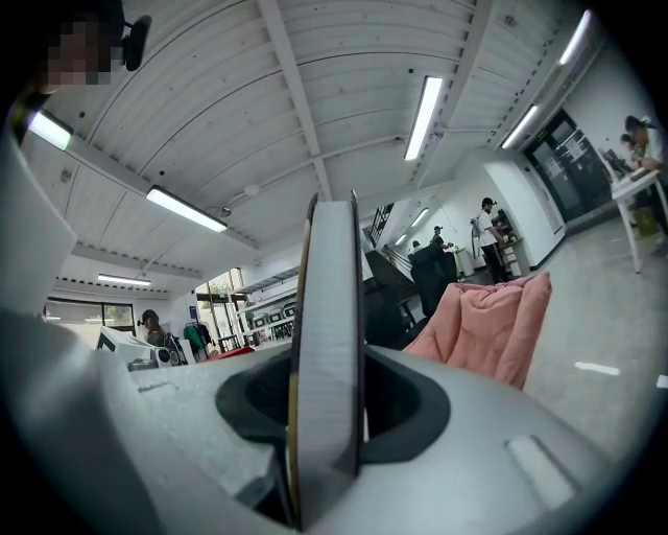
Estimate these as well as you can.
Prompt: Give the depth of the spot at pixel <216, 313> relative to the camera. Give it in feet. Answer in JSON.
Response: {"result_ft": 16.2}

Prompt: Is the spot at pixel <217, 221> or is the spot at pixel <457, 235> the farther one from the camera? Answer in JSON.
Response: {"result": "spot at pixel <457, 235>"}

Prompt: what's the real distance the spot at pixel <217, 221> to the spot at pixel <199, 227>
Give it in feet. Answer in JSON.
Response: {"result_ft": 2.9}

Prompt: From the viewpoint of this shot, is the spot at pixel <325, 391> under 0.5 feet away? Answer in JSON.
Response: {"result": true}

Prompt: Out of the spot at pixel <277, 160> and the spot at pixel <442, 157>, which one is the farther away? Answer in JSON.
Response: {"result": "spot at pixel <442, 157>"}

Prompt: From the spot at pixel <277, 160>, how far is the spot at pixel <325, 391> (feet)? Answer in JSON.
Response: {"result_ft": 7.9}

